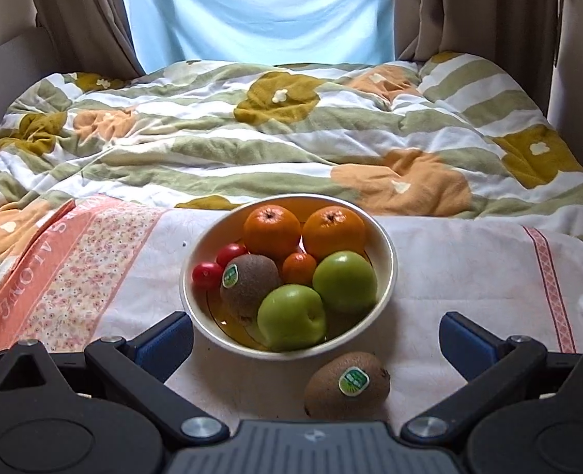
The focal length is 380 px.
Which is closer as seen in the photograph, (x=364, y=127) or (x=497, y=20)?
(x=364, y=127)

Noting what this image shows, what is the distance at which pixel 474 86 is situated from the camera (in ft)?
3.092

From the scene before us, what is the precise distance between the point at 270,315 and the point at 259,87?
3.047 ft

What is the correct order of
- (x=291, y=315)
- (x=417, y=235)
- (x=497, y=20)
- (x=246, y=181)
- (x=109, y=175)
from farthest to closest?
(x=497, y=20) → (x=109, y=175) → (x=246, y=181) → (x=417, y=235) → (x=291, y=315)

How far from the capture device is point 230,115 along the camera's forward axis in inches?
40.56

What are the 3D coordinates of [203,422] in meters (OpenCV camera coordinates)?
(-0.016, 0.032, 0.061)

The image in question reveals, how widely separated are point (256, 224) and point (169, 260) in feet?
0.395

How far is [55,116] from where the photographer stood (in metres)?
1.079

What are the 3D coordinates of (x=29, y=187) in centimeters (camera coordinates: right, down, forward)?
(-76.0, -13.5, 92.2)

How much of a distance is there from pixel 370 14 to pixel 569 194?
42.54 inches

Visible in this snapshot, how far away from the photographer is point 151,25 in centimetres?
146.9

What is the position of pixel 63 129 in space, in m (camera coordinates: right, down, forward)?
(-0.736, -0.336, 1.046)

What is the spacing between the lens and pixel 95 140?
3.395 ft

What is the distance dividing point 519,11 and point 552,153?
2.191 feet

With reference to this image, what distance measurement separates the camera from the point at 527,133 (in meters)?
0.801

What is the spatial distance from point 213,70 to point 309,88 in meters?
0.422

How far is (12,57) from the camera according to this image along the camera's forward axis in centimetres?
114.6

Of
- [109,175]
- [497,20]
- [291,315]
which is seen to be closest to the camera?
[291,315]

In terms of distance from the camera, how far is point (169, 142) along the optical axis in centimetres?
93.7

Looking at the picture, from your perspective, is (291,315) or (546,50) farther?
(546,50)

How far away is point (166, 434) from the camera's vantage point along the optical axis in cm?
6.0

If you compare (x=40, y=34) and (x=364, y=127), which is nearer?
(x=364, y=127)

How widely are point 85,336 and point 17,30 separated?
1.682m
